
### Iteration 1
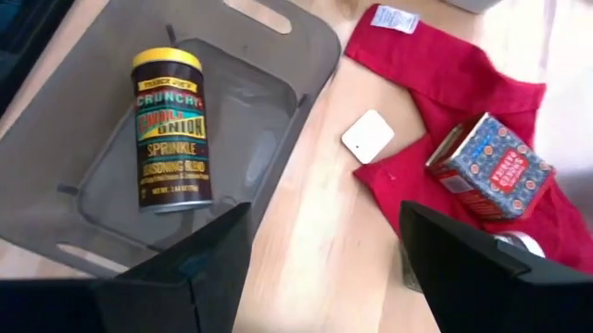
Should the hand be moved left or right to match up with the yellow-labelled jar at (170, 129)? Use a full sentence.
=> Aligning the TCP with the yellow-labelled jar at (170, 129) requires a shift to the left.

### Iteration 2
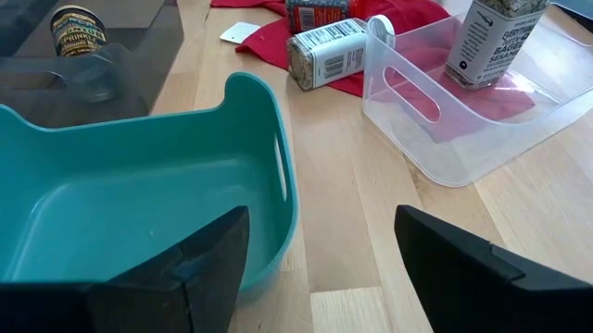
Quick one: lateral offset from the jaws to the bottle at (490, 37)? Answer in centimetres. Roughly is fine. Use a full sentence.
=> The arm's lateral step to align the jaws with the bottle at (490, 37) is 16 centimetres right.
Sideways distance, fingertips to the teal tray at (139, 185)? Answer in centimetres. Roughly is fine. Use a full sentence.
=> The sideways correction needed to align the end effector with the teal tray at (139, 185) is 14 centimetres left.

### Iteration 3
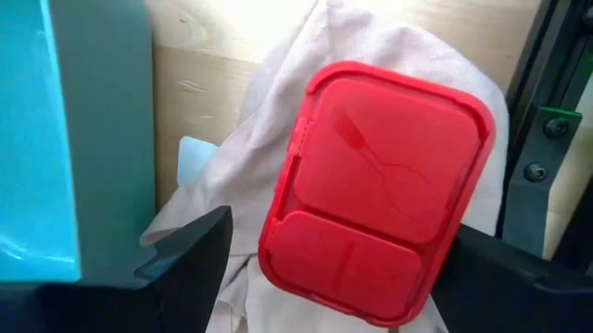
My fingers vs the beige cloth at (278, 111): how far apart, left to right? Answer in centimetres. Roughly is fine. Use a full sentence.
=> Measured sideways from the fingers, the position of the beige cloth at (278, 111) is 2 centimetres left.
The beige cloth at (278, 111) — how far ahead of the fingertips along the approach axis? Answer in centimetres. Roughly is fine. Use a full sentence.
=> The axial distance from the jaws to the beige cloth at (278, 111) is 6 centimetres.

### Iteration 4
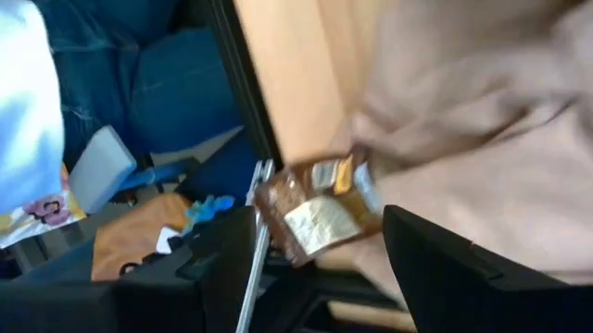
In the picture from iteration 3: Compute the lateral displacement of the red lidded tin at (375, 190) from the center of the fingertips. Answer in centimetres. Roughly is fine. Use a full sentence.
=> The TCP must translate sideways to align with the red lidded tin at (375, 190), by 1 centimetre right.
